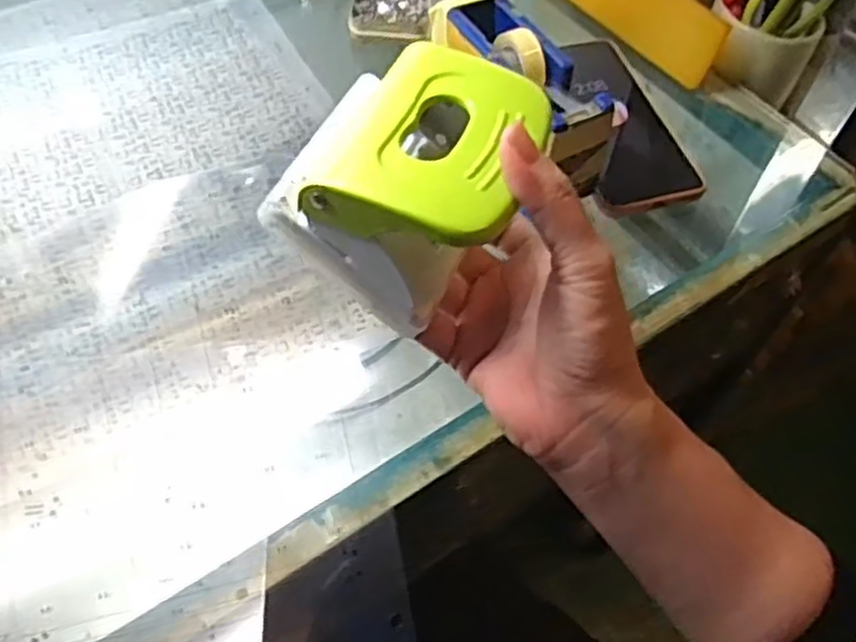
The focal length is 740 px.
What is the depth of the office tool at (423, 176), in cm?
30.2
